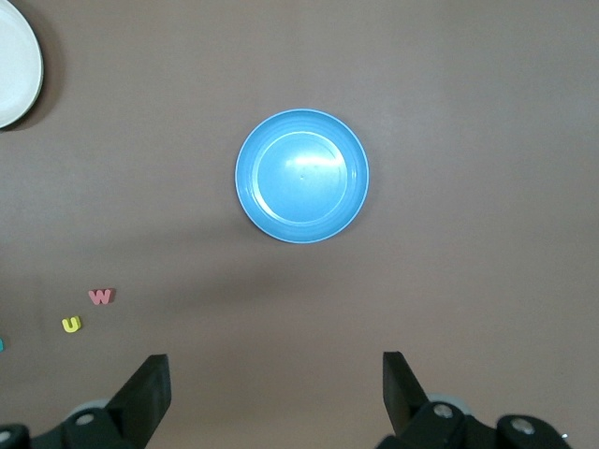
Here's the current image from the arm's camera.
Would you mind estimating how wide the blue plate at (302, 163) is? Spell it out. twenty centimetres
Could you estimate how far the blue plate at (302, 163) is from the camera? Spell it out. fifty-five centimetres
